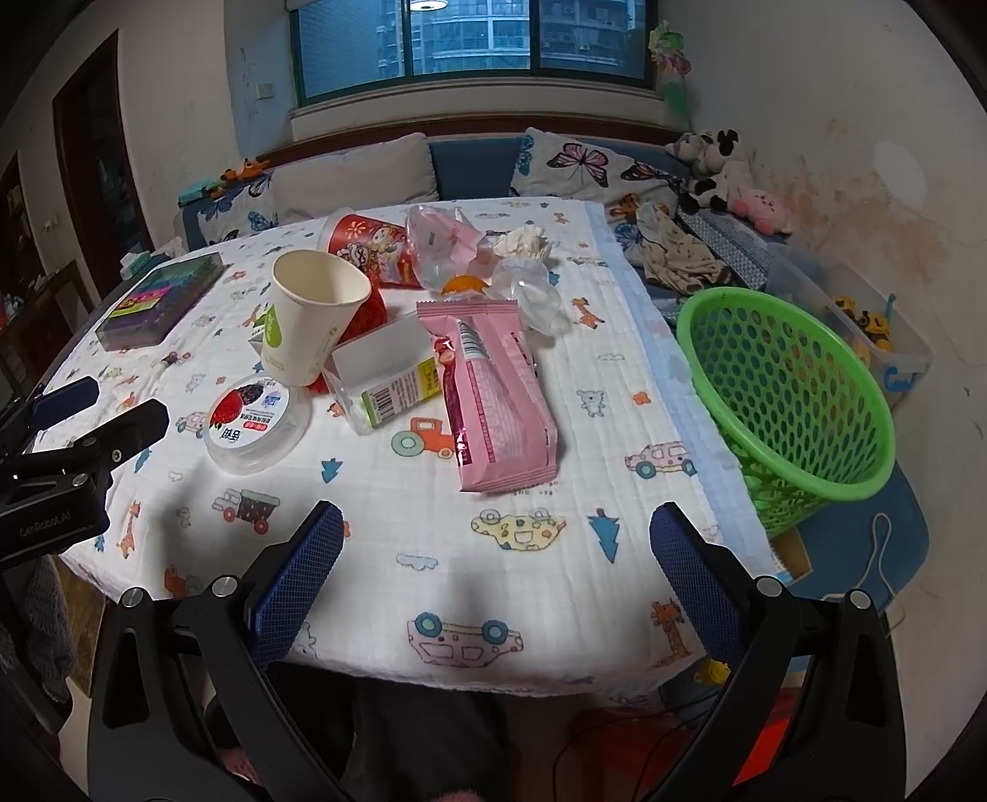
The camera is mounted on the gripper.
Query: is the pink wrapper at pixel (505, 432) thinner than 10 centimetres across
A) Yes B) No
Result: A
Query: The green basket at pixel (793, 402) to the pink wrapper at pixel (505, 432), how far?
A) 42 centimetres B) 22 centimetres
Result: A
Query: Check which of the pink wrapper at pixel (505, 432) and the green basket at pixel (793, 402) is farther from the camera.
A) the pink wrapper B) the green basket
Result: B
